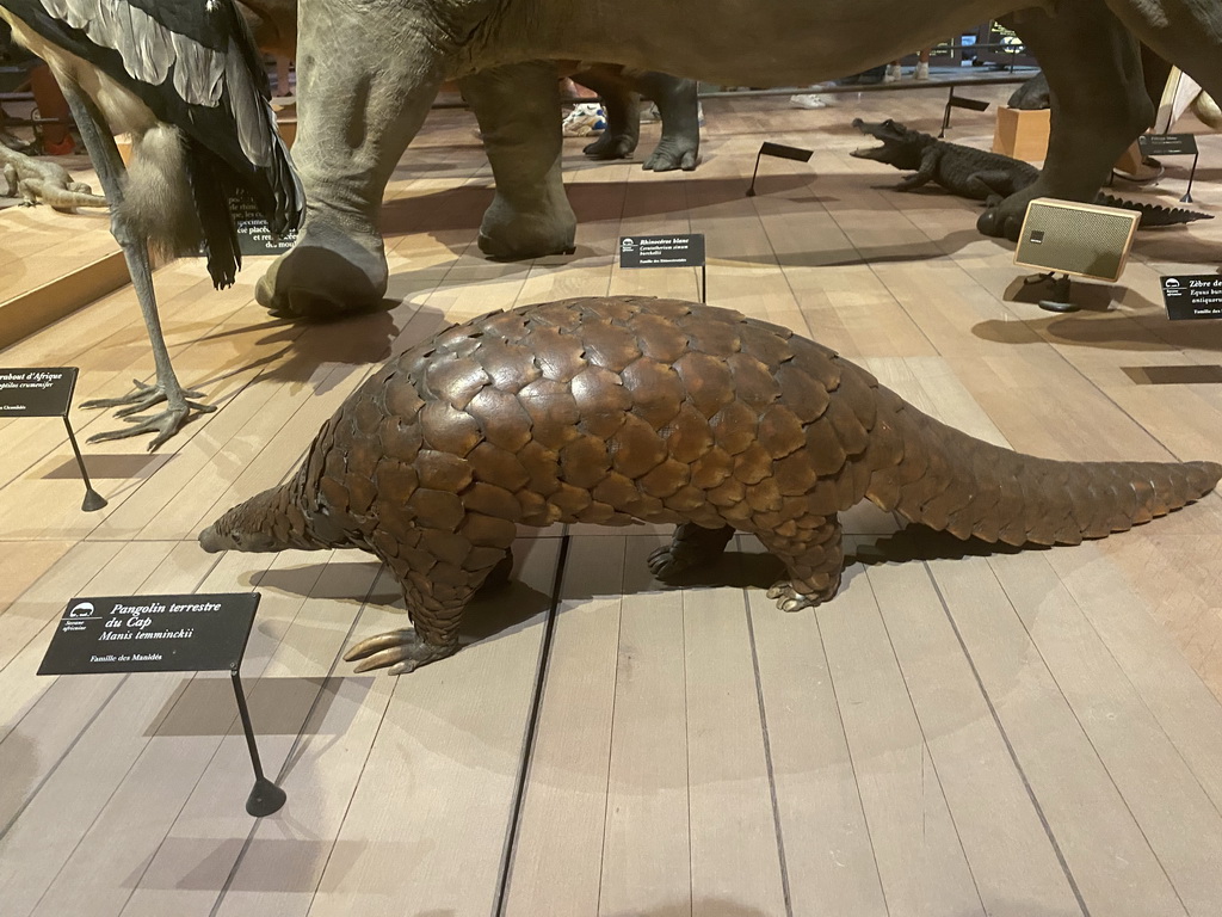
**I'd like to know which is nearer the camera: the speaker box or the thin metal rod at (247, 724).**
the thin metal rod

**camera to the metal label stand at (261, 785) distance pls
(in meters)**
1.36 metres

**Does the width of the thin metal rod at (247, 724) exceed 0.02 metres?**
no

